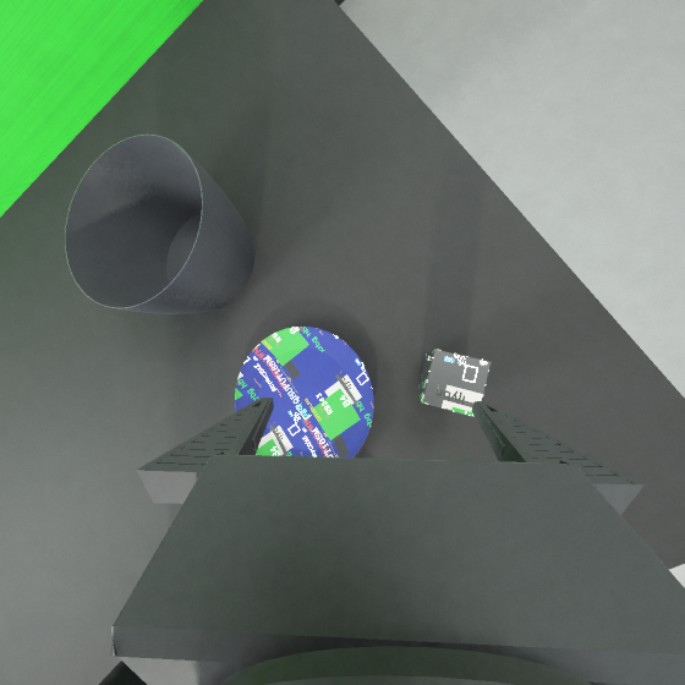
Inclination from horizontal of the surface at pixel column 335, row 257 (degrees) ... 0°
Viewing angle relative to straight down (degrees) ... 15°
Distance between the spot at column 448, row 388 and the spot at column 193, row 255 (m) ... 0.245 metres
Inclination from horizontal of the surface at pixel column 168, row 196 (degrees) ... 79°
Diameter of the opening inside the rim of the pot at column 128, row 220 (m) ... 0.173 metres
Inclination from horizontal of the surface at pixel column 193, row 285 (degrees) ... 87°
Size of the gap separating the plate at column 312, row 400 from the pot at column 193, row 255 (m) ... 0.069 metres
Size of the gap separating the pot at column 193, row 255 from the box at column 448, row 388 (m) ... 0.224 metres
